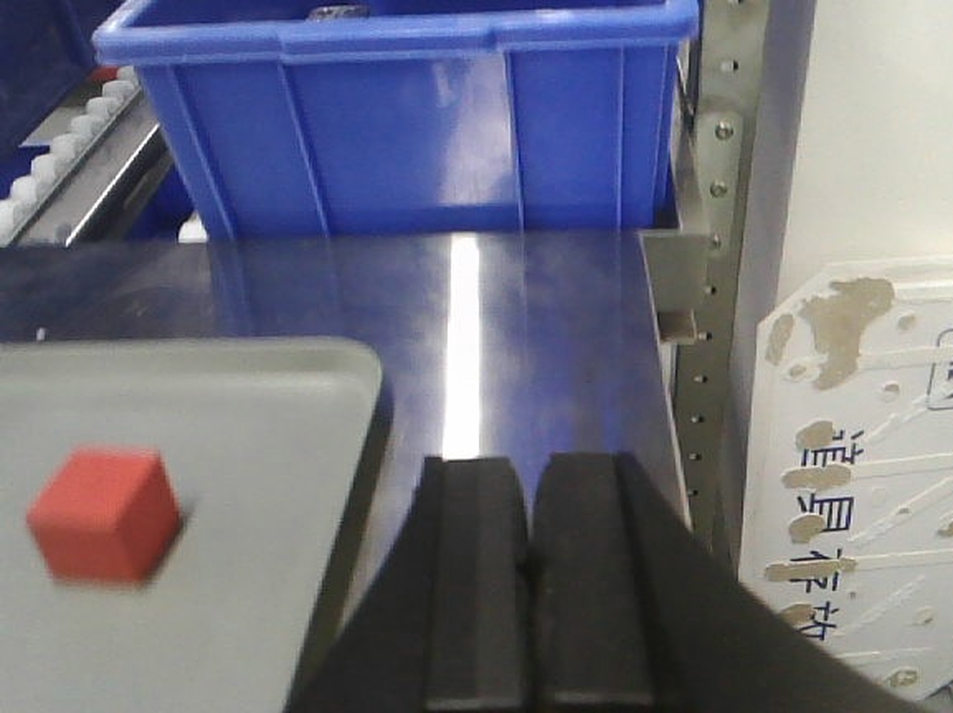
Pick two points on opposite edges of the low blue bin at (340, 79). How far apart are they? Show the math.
True size ≈ 31.5 cm
Opposite edges: (141, 79), (673, 79)
Apparent size = 673 - 141 = 532 px
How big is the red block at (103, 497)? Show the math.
True size ≈ 4.8 cm
Opposite edges: (103, 448), (103, 580)
Apparent size = 580 - 448 = 132 px
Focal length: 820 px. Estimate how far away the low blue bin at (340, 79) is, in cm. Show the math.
Depth = focal length × true size / apparent size = 820 × 31.5 / 532 = 48.6 cm
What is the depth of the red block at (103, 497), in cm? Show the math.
Depth = focal length × true size / apparent size = 820 × 4.8 / 132 = 29.8 cm
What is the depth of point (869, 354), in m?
0.84
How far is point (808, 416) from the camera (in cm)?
87.0
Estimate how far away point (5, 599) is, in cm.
32.0
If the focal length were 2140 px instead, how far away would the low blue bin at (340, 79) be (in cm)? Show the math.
Depth = focal length × true size / apparent size = 2140 × 31.5 / 532 = 126.7 cm
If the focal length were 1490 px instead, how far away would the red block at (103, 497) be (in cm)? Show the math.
Depth = focal length × true size / apparent size = 1490 × 4.8 / 132 = 54.2 cm
